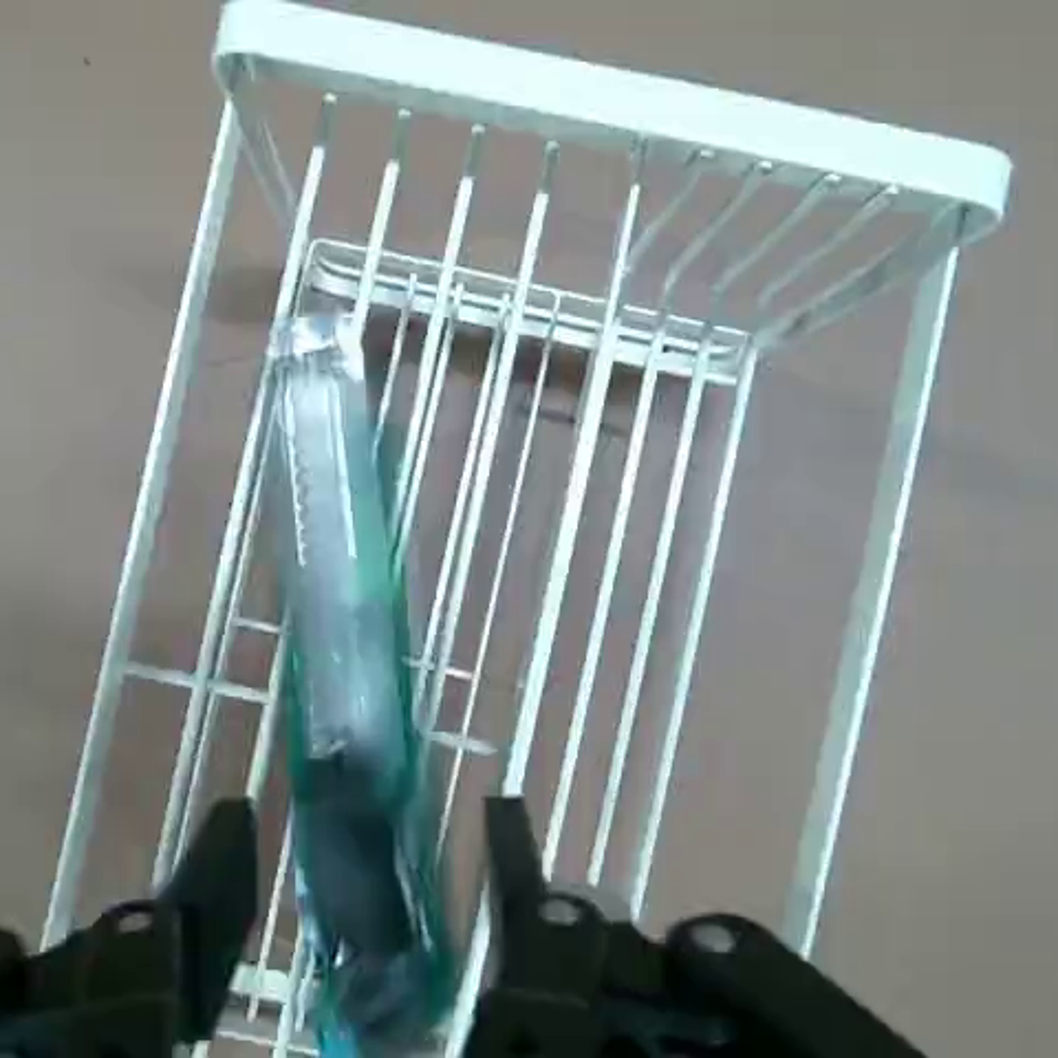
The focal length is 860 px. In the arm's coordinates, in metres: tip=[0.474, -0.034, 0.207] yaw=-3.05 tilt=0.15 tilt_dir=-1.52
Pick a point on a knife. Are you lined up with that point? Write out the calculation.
Knife: pixel (342, 664)
Going straight down, the gripper lands at: (380, 798)
Gap right in the image ≈ -0.009 m
Gap up in the image ≈ 0.027 m
Image right, in the arm's axes = (cos(yaw), sin(yaw)) = (cos(-3.05), sin(-3.05)) = (-0.996, -0.091)
Image up, in the arm's axes = (-sin(yaw), cos(yaw)) = (0.091, -0.996)
Move = gap right × image right + gap up × image up = -0.009 × (-0.996, -0.091) + 0.027 × (0.091, -0.996) = (0.011, -0.026) m
Goal = tip + move = (0.474, -0.034) + (0.011, -0.026) = (0.485, -0.060) m
Distance to move = √(0.011² + (-0.026)²) = 0.028 m
Lined up (within 0.02 m)? 0.028 ≥ 0.02, so no
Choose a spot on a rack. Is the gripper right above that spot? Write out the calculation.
Rack: pixel (596, 100)
Going straight down, the gripper lands at: (380, 798)
Gap right in the image ≈ 0.046 m
Gap up in the image ≈ 0.145 m
Image right, in the arm's axes = (cos(yaw), sin(yaw)) = (cos(-3.05), sin(-3.05)) = (-0.996, -0.091)
Image up, in the arm's axes = (-sin(yaw), cos(yaw)) = (0.091, -0.996)
Move = gap right × image right + gap up × image up = 0.046 × (-0.996, -0.091) + 0.145 × (0.091, -0.996) = (-0.033, -0.149) m
Goal = tip + move = (0.474, -0.034) + (-0.033, -0.149) = (0.441, -0.183) m
Distance to move = √((-0.033)² + (-0.149)²) = 0.153 m
Lined up (within 0.02 m)? 0.153 ≥ 0.02, so no
